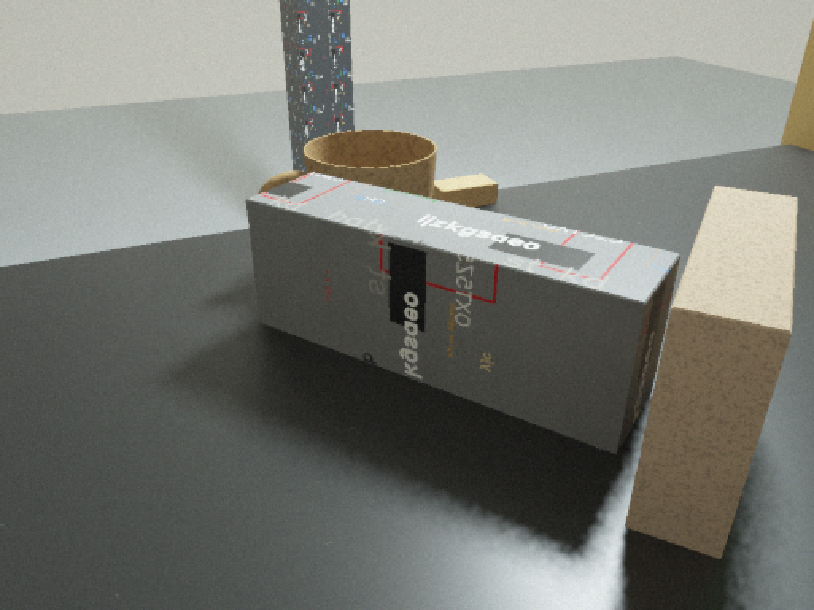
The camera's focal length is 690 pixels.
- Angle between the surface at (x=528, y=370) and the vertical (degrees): 0
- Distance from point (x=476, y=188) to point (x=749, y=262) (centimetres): 36.6
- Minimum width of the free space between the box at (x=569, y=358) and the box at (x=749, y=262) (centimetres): 0.7
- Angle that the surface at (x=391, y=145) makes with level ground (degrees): 87
